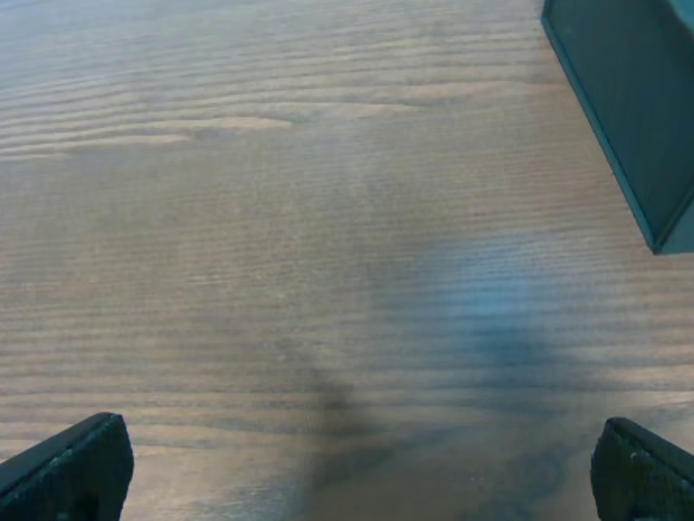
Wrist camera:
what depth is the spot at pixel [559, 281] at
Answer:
~0.216 m
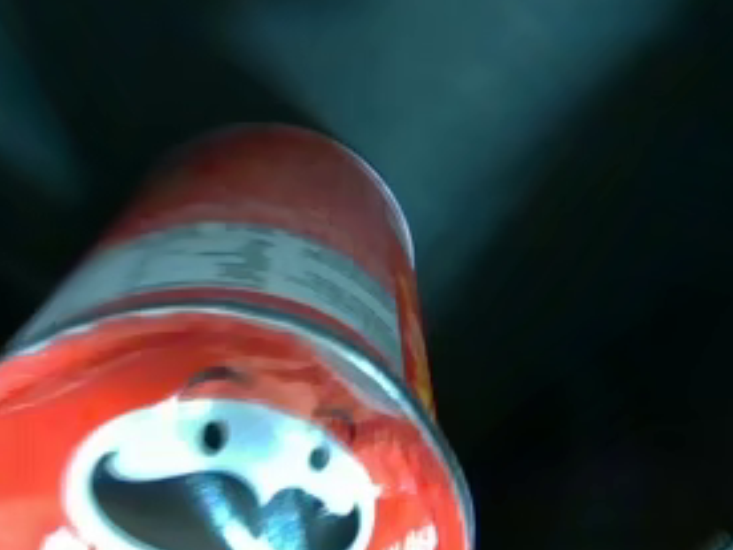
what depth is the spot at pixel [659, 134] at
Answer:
~0.191 m
